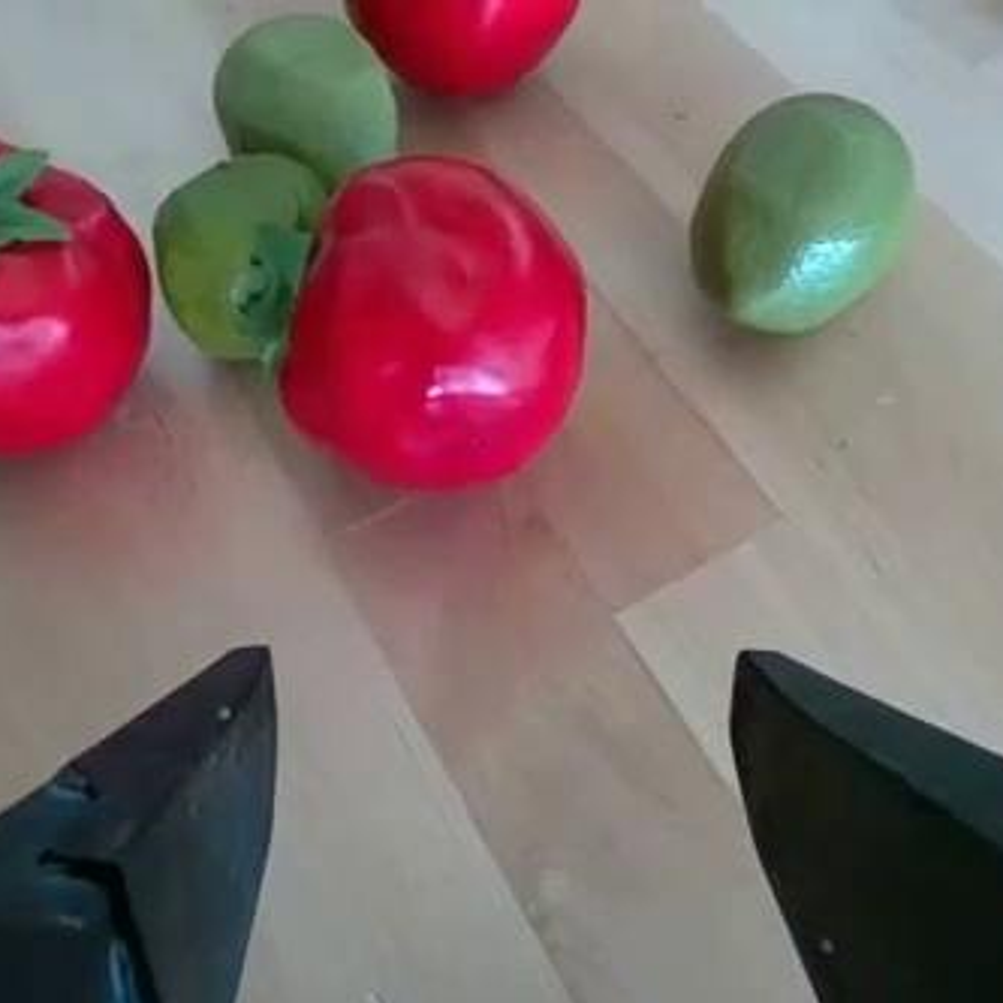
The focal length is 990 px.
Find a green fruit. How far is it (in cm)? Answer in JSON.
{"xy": [802, 215], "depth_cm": 22.0}
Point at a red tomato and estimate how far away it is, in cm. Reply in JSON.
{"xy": [435, 344], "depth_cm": 18.7}
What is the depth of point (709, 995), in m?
0.176
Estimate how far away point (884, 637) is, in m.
0.206
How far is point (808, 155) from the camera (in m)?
0.222
